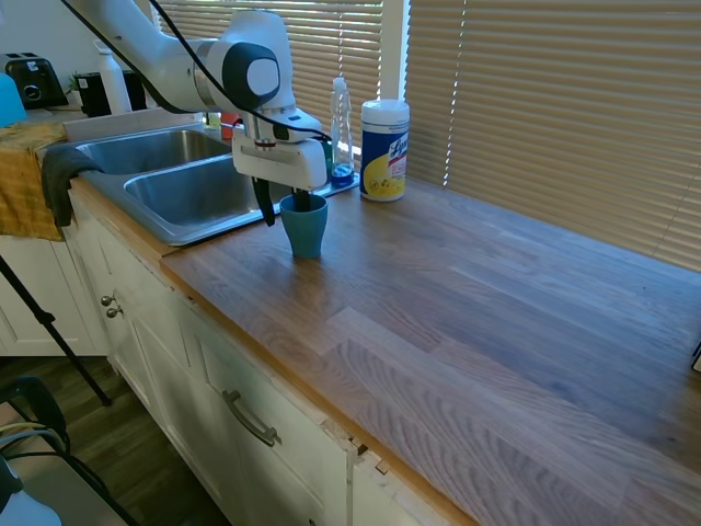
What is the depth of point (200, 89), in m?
0.568
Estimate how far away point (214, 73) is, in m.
0.548
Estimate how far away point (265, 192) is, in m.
0.787
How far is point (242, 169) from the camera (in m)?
0.778
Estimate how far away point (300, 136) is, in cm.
64.5
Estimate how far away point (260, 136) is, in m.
0.674
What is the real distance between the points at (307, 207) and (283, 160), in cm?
9.0
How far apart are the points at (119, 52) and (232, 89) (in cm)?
14.4
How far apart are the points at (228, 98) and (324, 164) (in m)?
0.180
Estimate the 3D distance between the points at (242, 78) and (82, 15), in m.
0.180
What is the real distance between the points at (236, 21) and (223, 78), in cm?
10.4
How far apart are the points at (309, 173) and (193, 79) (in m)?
0.202
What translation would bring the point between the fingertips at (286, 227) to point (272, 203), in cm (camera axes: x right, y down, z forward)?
-2.8, -4.6, 1.0
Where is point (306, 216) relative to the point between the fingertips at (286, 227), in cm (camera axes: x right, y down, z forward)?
4.1, -1.5, -4.5
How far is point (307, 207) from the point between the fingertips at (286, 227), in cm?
7.5
